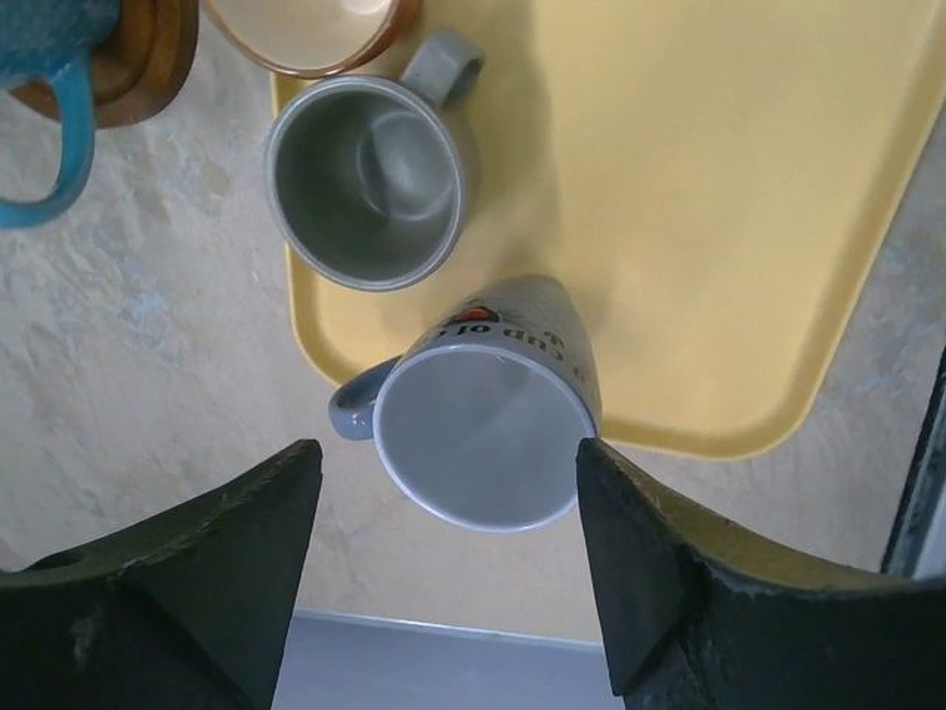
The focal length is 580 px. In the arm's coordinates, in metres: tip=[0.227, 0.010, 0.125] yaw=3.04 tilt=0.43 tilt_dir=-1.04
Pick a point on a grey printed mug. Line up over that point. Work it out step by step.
Grey printed mug: at (473, 444)
Going straight down, the gripper lands at: (481, 391)
Error right in the image: about -0.002 m
Error up in the image: about -0.018 m
Image right, in the arm's axes = (cos(yaw), sin(yaw)) = (cos(3.04), sin(3.04)) = (-0.995, 0.101)
Image up, in the arm's axes = (-sin(yaw), cos(yaw)) = (-0.101, -0.995)
Move = error right * image right + error up * image up = -0.002 * (-0.995, 0.101) + (-0.018) * (-0.101, -0.995) = (0.004, 0.018) m
Target = tip + move = (0.227, 0.010) + (0.004, 0.018) = (0.231, 0.028) m
Distance to move = sqrt(0.004^2 + 0.018^2) = 0.018 m
Already lined up (within 0.02 m)? 0.018 < 0.02, so yes
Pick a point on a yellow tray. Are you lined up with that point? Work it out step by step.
Yellow tray: at (710, 222)
Going straight down, the gripper lands at: (481, 391)
Error right in the image: about 0.067 m
Error up in the image: about 0.038 m
Image right, in the arm's axes = (cos(yaw), sin(yaw)) = (cos(3.04), sin(3.04)) = (-0.995, 0.101)
Image up, in the arm's axes = (-sin(yaw), cos(yaw)) = (-0.101, -0.995)
Move = error right * image right + error up * image up = 0.067 * (-0.995, 0.101) + 0.038 * (-0.101, -0.995) = (-0.071, -0.031) m
Target = tip + move = (0.227, 0.010) + (-0.071, -0.031) = (0.156, -0.021) m
Distance to move = sqrt((-0.071)^2 + (-0.031)^2) = 0.077 m
Lined up (within 0.02 m)? 0.077 >= 0.02, so no
